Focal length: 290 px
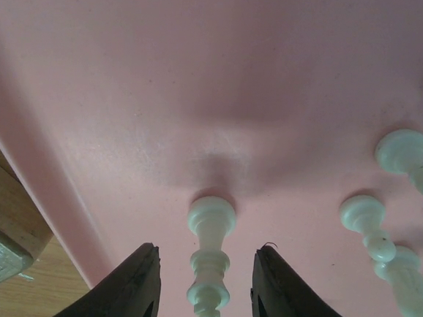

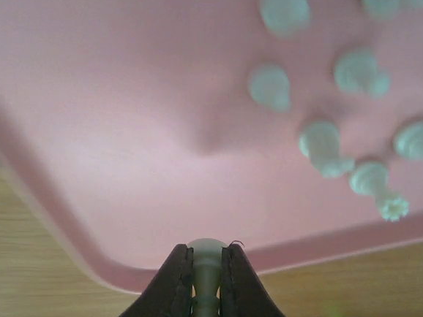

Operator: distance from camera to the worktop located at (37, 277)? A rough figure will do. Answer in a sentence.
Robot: Relative to the camera, the worktop located at (37, 277) sits at a depth of 184 mm.
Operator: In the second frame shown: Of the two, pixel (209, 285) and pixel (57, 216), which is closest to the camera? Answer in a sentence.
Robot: Of pixel (209, 285) and pixel (57, 216), the one in front from the camera's view is pixel (209, 285).
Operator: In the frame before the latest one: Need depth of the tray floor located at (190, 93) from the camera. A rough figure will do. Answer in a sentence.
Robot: The depth of the tray floor located at (190, 93) is 93 mm.
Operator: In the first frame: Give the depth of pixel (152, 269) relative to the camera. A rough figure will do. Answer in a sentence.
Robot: Measured from the camera, pixel (152, 269) is 81 mm away.
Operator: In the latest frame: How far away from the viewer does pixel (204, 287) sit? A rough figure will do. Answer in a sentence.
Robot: The camera depth at pixel (204, 287) is 82 mm.
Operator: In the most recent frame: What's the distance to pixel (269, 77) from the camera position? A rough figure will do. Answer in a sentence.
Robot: From where the picture was taken, pixel (269, 77) is about 114 mm away.
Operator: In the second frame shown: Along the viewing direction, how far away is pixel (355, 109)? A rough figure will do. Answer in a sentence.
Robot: The depth of pixel (355, 109) is 125 mm.
